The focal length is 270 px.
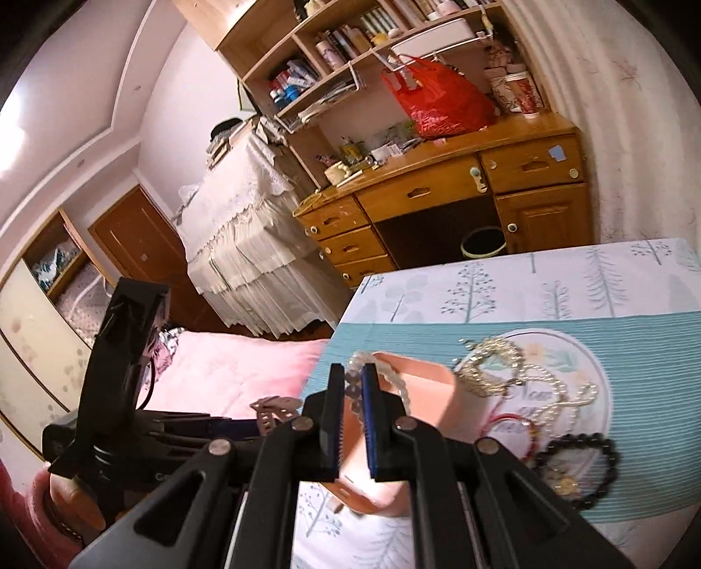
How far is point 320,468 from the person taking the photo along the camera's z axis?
0.205ft

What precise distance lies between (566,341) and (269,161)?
4.434 ft

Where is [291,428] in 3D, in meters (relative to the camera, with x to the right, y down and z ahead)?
(-0.018, 0.039, 0.073)

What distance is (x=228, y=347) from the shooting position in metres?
1.018

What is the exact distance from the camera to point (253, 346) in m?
0.904

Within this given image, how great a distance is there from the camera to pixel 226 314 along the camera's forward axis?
2.191 meters

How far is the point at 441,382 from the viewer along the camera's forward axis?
0.975 feet

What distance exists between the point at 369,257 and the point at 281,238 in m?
0.445

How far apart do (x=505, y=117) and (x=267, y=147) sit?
3.571ft

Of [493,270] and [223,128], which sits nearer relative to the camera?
[493,270]

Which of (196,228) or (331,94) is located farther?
(196,228)

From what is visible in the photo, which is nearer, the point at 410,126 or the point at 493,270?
the point at 493,270

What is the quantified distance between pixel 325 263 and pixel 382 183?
0.623 m

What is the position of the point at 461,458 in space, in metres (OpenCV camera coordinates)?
(0.032, 0.046, 0.063)

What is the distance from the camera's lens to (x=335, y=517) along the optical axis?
235mm

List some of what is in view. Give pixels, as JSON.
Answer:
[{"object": "white pearl bracelet", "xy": [394, 377]}, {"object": "red bracelet", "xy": [513, 420]}, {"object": "gold chain", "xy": [495, 359]}]

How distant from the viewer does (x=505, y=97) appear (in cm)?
70.8

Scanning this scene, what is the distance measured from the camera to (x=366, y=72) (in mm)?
860
